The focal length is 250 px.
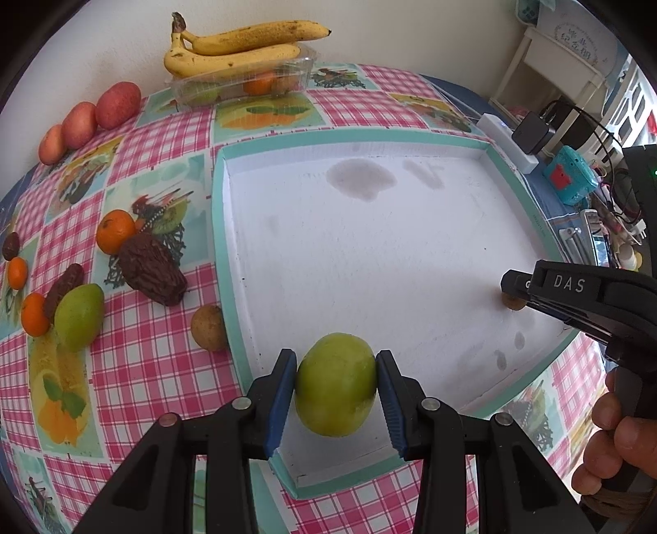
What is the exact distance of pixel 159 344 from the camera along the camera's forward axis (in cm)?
13.1

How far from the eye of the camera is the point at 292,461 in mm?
118

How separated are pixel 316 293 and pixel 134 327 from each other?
0.13 metres

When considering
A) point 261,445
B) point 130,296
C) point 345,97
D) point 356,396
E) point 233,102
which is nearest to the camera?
point 261,445

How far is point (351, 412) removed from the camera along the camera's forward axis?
0.10 metres

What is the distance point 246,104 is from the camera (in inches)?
8.83

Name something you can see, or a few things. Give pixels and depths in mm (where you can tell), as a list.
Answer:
- table [164, 377]: 124 mm
- green pear [80, 316]
- clear plastic box [246, 82]
- large white tray [546, 246]: 193 mm
- small brown fruit [208, 327]: 119 mm

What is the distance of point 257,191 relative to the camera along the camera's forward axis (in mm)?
177

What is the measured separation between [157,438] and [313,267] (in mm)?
130

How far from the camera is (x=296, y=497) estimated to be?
8.6 centimetres

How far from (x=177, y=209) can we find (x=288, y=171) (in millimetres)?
96

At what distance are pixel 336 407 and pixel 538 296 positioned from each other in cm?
13.4

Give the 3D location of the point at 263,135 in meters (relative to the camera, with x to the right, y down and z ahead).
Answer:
(-0.065, -0.144, 0.199)

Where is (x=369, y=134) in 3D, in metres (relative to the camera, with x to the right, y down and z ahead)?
(0.032, -0.134, 0.188)

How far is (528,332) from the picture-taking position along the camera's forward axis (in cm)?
16.9

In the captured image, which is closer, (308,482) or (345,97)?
(308,482)

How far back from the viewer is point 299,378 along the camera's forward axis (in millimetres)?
107

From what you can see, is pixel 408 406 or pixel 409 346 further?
pixel 409 346
